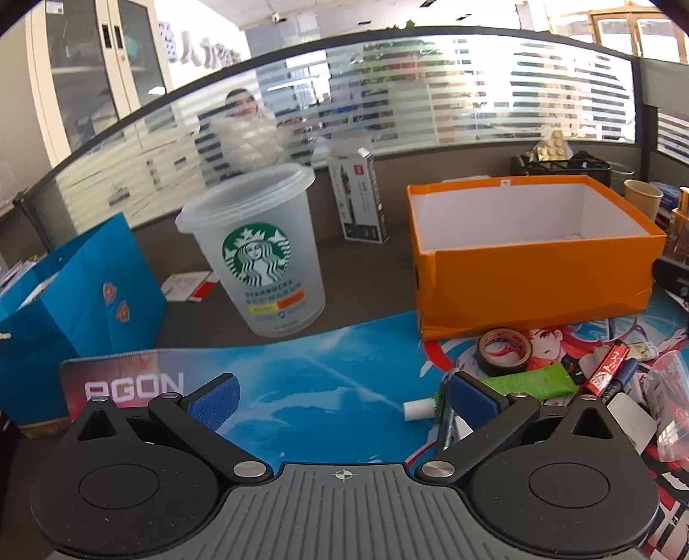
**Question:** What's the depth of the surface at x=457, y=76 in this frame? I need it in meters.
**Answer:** About 0.417m

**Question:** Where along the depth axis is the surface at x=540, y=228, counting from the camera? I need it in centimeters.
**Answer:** About 42.2cm

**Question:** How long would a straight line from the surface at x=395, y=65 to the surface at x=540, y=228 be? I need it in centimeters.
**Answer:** About 34.5cm

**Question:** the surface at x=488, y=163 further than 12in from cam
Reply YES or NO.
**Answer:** YES

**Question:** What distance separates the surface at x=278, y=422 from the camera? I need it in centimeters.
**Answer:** About 27.9cm

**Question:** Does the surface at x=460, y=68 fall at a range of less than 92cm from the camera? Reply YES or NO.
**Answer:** YES

